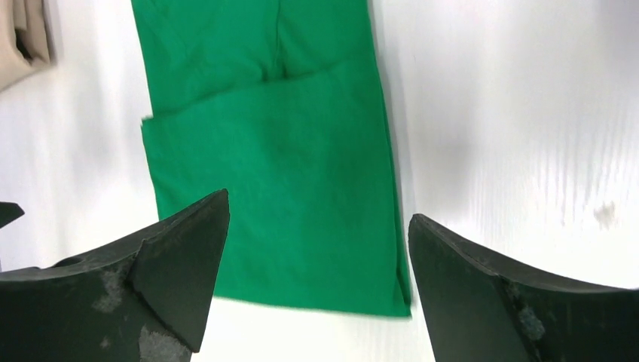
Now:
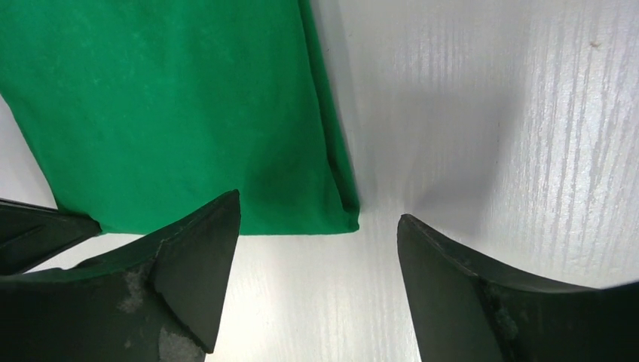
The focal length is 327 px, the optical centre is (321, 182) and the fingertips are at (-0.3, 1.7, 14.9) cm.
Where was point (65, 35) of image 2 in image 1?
[222, 160]
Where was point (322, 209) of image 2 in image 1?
[390, 300]
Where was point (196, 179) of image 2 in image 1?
[299, 270]
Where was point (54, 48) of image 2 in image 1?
[208, 166]
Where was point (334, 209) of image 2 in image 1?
[398, 301]
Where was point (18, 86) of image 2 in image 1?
[170, 183]
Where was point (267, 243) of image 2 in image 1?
[347, 324]
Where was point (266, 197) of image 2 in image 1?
[351, 287]
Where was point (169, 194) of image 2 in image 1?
[276, 277]
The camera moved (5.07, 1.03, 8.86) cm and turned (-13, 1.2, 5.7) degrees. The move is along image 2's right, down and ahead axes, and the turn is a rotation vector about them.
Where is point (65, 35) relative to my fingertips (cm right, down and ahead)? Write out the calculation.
Match in image 1: (222, 160)
Lens distortion: small
With the camera's turn undone = (222, 160) rotated by (13, -1.2, -5.7) degrees = (205, 94)
Shift in x = 205 - 65 = 140 px
Pixels from centre = 205 - 321 = -116 px
Depth = (focal length * move right - pixels from centre * move ahead) / shift = (327 * 5.07 - (-116) * 8.86) / 140 = (1657.89 - (-1027.76)) / 140 = 2685.65 / 140 = 19.2 cm
Right of the camera: about -15.2 cm
Down from the camera: about -8.8 cm
Offset = (right, down, depth) - fingertips = (-15.2, -8.8, 19.2) - (-0.3, 1.7, 14.9) = (-14.9, -10.5, 4.3) cm
Would closing now pinch that exact spot? no
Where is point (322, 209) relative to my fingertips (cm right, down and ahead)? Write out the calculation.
Match in image 1: (390, 300)
Lens distortion: small
With the camera's turn undone = (390, 300) rotated by (13, -1.2, -5.7) degrees = (387, 214)
Shift in x = 387 - 322 = 65 px
Pixels from centre = 387 - 321 = 66 px
Depth = (focal length * move right - pixels from centre * move ahead) / shift = (327 * 5.07 - 66 * 8.86) / 65 = (1657.89 - 584.76) / 65 = 1073.13 / 65 = 16.5 cm
Right of the camera = (x - centre x) * depth / focal length = (322 - 321) * 16.5 / 327 = 0.1 cm
Down from the camera = (y - centre y) * depth / focal length = (209 - 182) * 16.5 / 327 = 1.4 cm
Offset = (right, down, depth) - fingertips = (0.1, 1.4, 16.5) - (-0.3, 1.7, 14.9) = (0.4, -0.3, 1.6) cm
Would closing now pinch that exact spot? maybe
